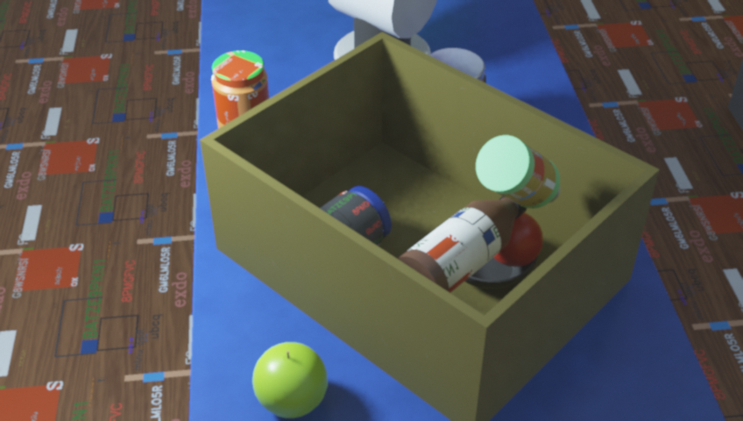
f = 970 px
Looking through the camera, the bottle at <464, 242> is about 100.2 centimeters away.
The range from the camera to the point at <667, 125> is 243.8 centimeters.
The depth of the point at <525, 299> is 91.1 centimeters.
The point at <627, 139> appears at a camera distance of 239.6 centimeters.
